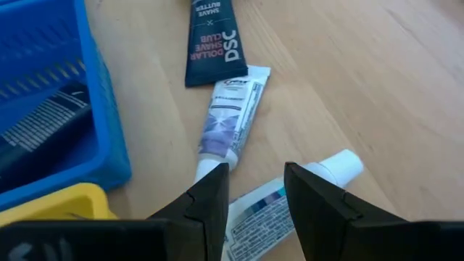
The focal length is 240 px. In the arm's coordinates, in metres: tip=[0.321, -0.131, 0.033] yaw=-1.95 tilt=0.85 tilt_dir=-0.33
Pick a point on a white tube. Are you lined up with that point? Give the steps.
White tube: pixel (261, 213)
Where the gripper would land if lowered straight down: (253, 188)
Gap right in the picture: about 0.002 m
Gap up in the picture: about -0.016 m
Picture right, in the arm's axes = (cos(yaw), sin(yaw)) = (cos(-1.95), sin(-1.95)) = (-0.370, -0.929)
Picture up, in the arm's axes = (-sin(yaw), cos(yaw)) = (0.929, -0.370)
Move = gap right * picture right + gap up * picture up = 0.002 * (-0.370, -0.929) + (-0.016) * (0.929, -0.370) = (-0.016, 0.004) m
Goal = tip + move = (0.321, -0.131) + (-0.016, 0.004) = (0.305, -0.127) m
Length of the move = sqrt((-0.016)^2 + 0.004^2) = 0.016 m
Lined up (within 0.02 m)? 0.016 < 0.02, so yes
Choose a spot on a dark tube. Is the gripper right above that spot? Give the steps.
Dark tube: pixel (211, 36)
Where the gripper would land if lowered straight down: (253, 188)
Gap right in the picture: about -0.027 m
Gap up in the picture: about 0.106 m
Picture right, in the arm's axes = (cos(yaw), sin(yaw)) = (cos(-1.95), sin(-1.95)) = (-0.370, -0.929)
Picture up, in the arm's axes = (-sin(yaw), cos(yaw)) = (0.929, -0.370)
Move = gap right * picture right + gap up * picture up = -0.027 * (-0.370, -0.929) + 0.106 * (0.929, -0.370) = (0.108, -0.014) m
Goal = tip + move = (0.321, -0.131) + (0.108, -0.014) = (0.429, -0.145) m
Length of the move = sqrt(0.108^2 + (-0.014)^2) = 0.109 m
Lined up (within 0.02 m)? 0.109 >= 0.02, so no
